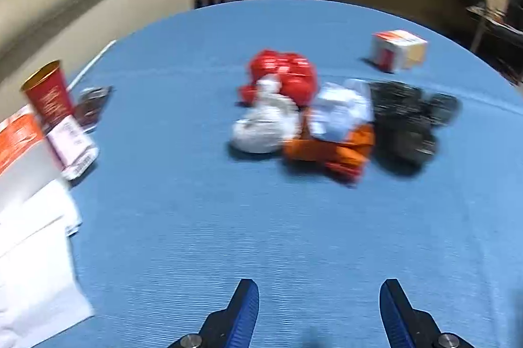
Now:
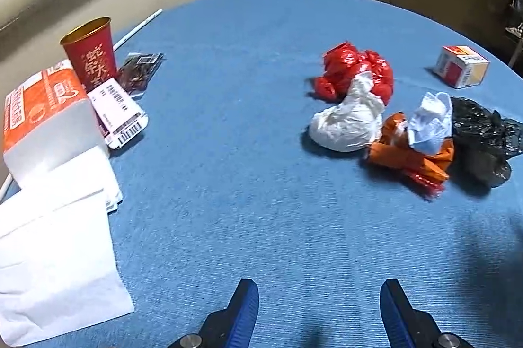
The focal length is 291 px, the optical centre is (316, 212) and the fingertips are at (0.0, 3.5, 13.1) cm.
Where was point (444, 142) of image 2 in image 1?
[357, 128]
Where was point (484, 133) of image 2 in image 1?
[402, 112]
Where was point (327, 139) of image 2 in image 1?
[245, 143]
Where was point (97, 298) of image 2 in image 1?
[61, 307]
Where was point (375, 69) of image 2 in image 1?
[296, 69]
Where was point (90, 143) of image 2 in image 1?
[49, 177]
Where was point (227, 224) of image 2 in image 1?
[164, 232]
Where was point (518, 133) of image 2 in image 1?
[444, 105]
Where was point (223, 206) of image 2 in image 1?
[161, 217]
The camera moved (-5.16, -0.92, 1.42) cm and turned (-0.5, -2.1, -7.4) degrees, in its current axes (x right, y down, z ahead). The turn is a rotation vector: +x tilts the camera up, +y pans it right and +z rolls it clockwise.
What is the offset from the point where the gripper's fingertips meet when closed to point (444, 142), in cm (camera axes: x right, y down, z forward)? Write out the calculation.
Same point in image 1: (357, 128)
Lens distortion: too large to triangulate
Estimated depth ≈ 22.0 cm
Right of the camera ≈ 10.6 cm
Down from the camera ≈ -5.8 cm
From the fingertips = (right, down, depth) − fingertips = (10.6, -5.8, 22.0) − (0.0, 3.5, 13.1) = (10.6, -9.3, 8.9) cm
Between the fingers? no
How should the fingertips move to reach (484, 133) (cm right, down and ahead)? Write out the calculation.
Same point in image 1: (402, 112)
Lens distortion: too large to triangulate
Estimated depth ≈ 22.0 cm
Right of the camera ≈ 14.8 cm
Down from the camera ≈ -7.0 cm
From the fingertips = (right, down, depth) − fingertips = (14.8, -7.0, 22.0) − (0.0, 3.5, 13.1) = (14.8, -10.5, 8.9) cm
Between the fingers? no
